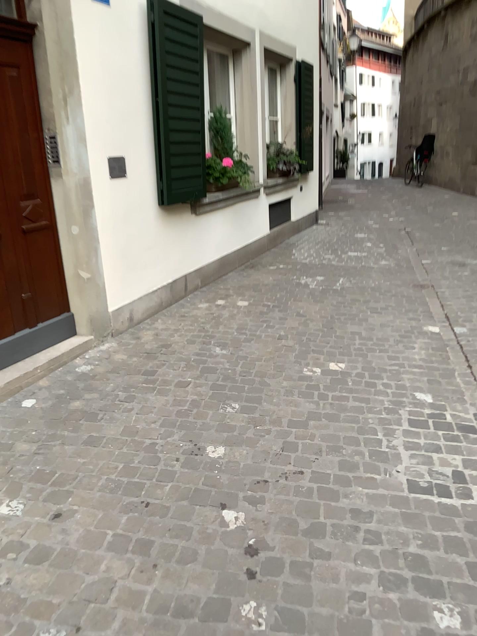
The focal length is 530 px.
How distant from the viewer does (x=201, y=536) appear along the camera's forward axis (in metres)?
2.01

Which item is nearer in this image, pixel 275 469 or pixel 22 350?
pixel 275 469

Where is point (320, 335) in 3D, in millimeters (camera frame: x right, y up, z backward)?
(605, -144, -3951)

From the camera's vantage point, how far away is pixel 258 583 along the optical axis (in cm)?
179

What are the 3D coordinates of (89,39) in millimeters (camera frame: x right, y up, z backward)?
(-975, 1797, -3441)

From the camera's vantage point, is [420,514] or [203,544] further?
[420,514]

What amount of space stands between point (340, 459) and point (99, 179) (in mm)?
2470

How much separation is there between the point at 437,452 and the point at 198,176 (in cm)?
329

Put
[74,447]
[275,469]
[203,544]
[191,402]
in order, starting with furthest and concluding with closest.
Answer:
[191,402], [74,447], [275,469], [203,544]

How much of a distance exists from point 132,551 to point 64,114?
105 inches

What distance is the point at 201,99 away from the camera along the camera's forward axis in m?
4.73

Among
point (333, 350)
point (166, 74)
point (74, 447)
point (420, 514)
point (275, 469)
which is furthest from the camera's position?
point (166, 74)

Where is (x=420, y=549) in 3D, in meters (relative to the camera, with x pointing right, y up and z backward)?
(0.66, -0.85, -1.94)

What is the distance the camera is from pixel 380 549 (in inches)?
76.3

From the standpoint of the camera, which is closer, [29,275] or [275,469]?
[275,469]

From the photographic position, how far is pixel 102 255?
369cm

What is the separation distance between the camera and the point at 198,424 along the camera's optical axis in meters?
2.75

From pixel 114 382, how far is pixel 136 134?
6.23 feet

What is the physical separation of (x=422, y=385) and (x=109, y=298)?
2219mm

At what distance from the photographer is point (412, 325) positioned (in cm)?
418

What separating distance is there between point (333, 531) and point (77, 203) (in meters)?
2.60

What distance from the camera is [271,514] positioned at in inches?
83.4

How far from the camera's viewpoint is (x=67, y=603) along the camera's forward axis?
67.9 inches
